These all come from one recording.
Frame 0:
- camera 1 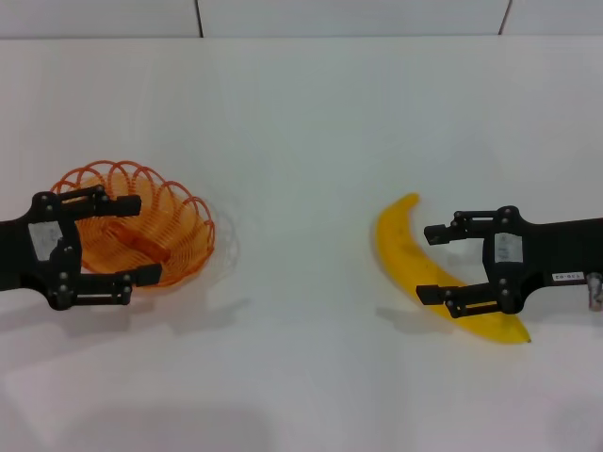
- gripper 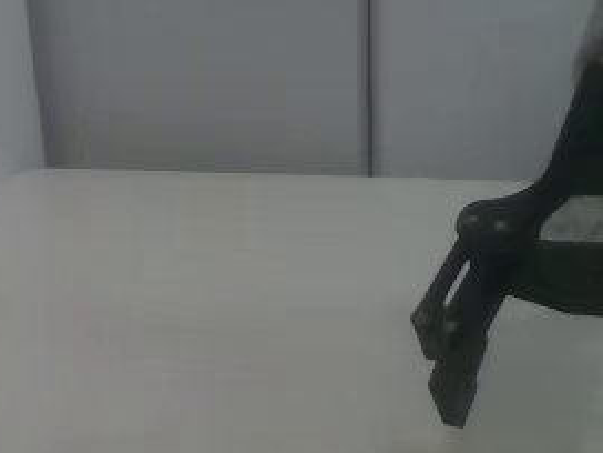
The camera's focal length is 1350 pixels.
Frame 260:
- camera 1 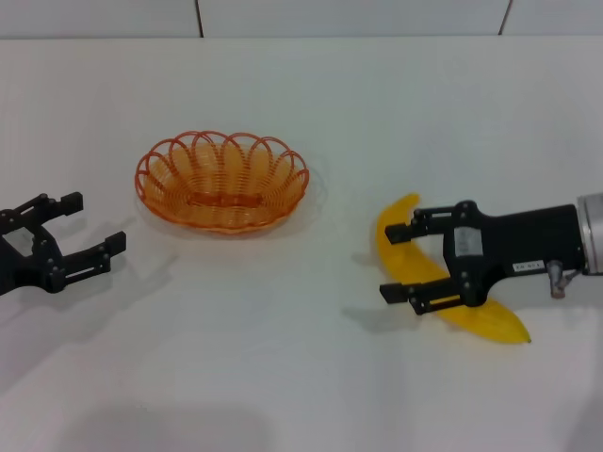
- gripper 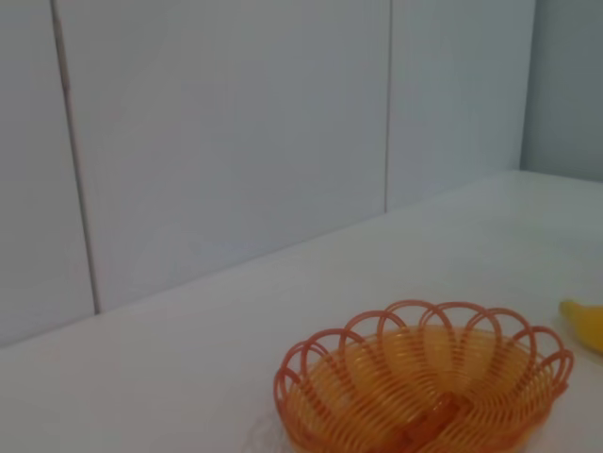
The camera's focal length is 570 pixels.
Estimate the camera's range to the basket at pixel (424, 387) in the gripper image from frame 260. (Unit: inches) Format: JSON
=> {"result_in": 14}
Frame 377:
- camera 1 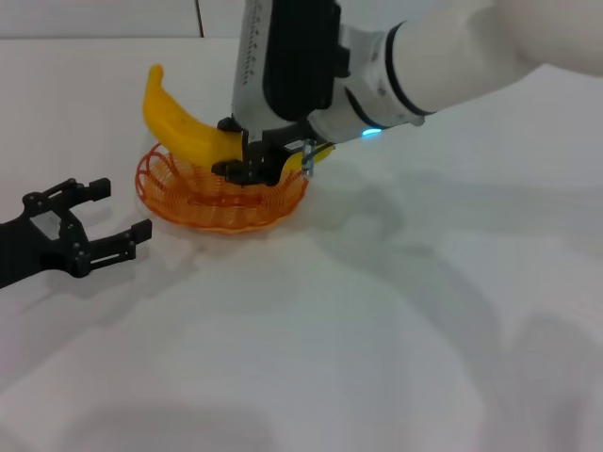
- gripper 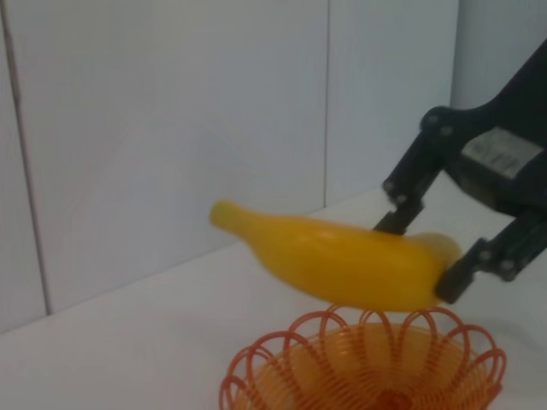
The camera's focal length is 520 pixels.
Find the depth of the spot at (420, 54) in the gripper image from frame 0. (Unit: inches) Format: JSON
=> {"result_in": 35}
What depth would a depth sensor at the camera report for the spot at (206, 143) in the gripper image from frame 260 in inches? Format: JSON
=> {"result_in": 20}
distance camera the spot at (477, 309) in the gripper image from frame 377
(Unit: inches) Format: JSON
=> {"result_in": 17}
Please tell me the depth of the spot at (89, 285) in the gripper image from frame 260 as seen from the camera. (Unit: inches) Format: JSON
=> {"result_in": 18}
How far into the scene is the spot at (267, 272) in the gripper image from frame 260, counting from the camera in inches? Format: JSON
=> {"result_in": 22}
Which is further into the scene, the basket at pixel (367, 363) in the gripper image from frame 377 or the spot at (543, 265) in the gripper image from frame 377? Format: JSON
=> {"result": "spot at (543, 265) in the gripper image from frame 377"}
